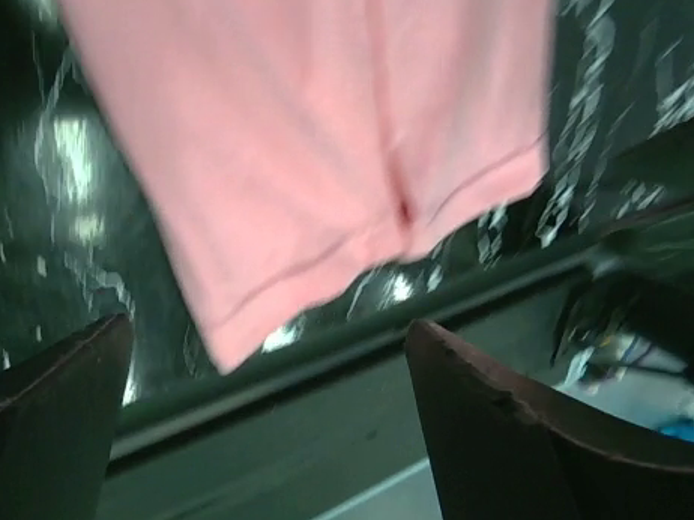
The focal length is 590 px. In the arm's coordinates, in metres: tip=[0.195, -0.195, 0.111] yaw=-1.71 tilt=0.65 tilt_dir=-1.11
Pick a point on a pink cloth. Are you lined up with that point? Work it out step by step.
Pink cloth: pixel (314, 59)
Spot straight below the gripper: (133, 191)
Offset right in the image ≈ 0.077 m
Offset up in the image ≈ 0.042 m
Image right, in the arm's axes = (cos(yaw), sin(yaw)) = (cos(-1.71), sin(-1.71)) = (-0.139, -0.990)
Image up, in the arm's axes = (-sin(yaw), cos(yaw)) = (0.990, -0.139)
Move = offset right × image right + offset up × image up = 0.077 × (-0.139, -0.990) + 0.042 × (0.990, -0.139) = (0.031, -0.082) m
Target = tip + move = (0.195, -0.195) + (0.031, -0.082) = (0.226, -0.277) m
Length of the move = √(0.031² + (-0.082)²) = 0.088 m
Lined up (within 0.02 m)? 0.088 ≥ 0.02, so no
